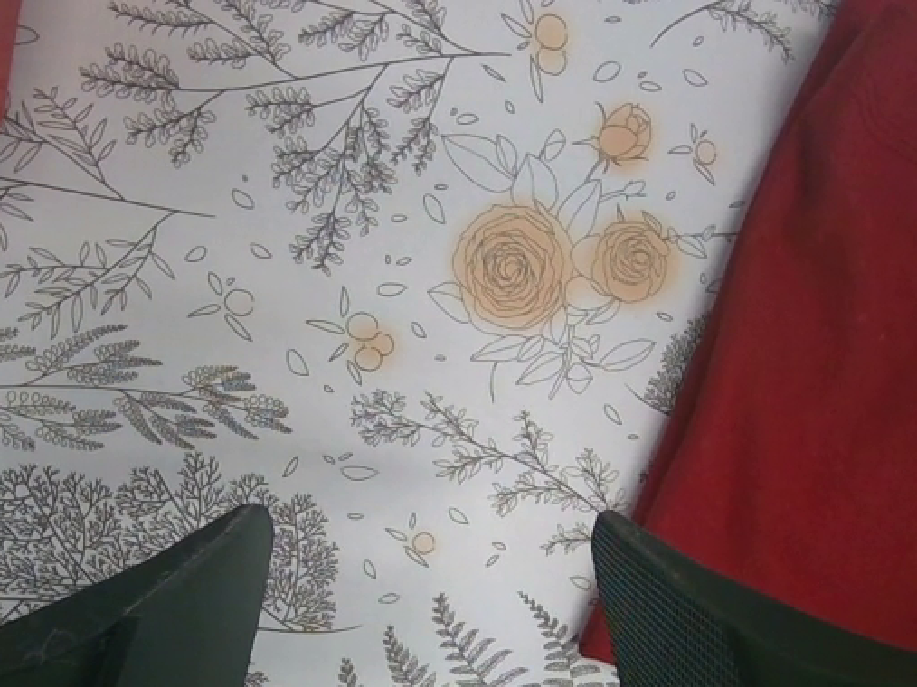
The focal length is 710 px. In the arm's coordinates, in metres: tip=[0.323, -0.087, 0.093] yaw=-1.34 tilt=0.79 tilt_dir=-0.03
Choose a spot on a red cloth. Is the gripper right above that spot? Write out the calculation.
Red cloth: at (838, 469)
Going straight down, the gripper lands at: (367, 469)
Offset right in the picture ≈ 0.167 m
Offset up in the picture ≈ -0.003 m
Picture right, in the arm's axes = (cos(yaw), sin(yaw)) = (cos(-1.34), sin(-1.34)) = (0.229, -0.973)
Picture up, in the arm's axes = (-sin(yaw), cos(yaw)) = (0.973, 0.229)
Move = offset right × picture right + offset up × picture up = 0.167 × (0.229, -0.973) + (-0.003) × (0.973, 0.229) = (0.035, -0.163) m
Target = tip + move = (0.323, -0.087) + (0.035, -0.163) = (0.358, -0.250) m
Distance to move = √(0.035² + (-0.163)²) = 0.167 m
Lined up (within 0.02 m)? 0.167 ≥ 0.02, so no
